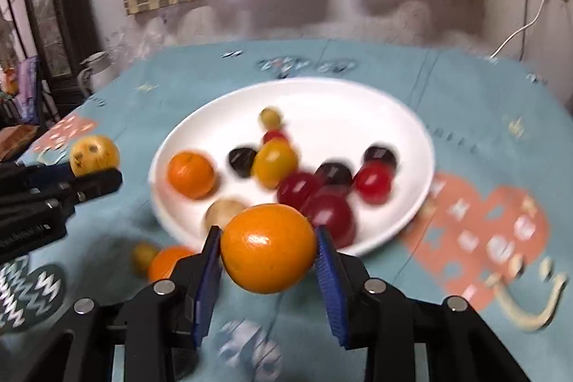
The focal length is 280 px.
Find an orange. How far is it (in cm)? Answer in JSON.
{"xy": [268, 248], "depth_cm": 9.7}
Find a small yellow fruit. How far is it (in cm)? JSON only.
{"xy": [144, 254], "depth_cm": 18.8}
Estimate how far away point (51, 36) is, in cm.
116.1
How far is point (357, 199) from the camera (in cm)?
22.1
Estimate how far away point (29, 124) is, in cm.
137.8
